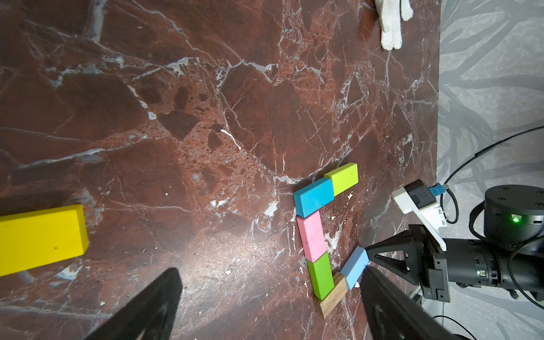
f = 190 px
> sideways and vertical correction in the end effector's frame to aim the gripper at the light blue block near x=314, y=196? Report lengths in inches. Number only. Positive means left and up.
[-2.2, -2.1]
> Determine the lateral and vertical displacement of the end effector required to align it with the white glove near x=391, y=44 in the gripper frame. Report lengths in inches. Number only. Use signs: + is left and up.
[-8.6, 4.8]
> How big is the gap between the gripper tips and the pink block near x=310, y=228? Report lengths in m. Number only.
0.162
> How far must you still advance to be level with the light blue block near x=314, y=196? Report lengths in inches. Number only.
5.7
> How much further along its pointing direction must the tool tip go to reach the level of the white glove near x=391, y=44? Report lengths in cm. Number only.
34.0
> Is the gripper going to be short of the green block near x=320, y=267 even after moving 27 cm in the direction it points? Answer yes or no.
No.
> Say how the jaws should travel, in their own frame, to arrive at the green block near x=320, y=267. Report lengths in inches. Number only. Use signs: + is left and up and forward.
[-2.7, -5.7, 4.6]
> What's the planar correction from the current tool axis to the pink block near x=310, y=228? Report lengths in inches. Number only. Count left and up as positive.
[-2.0, -3.5]
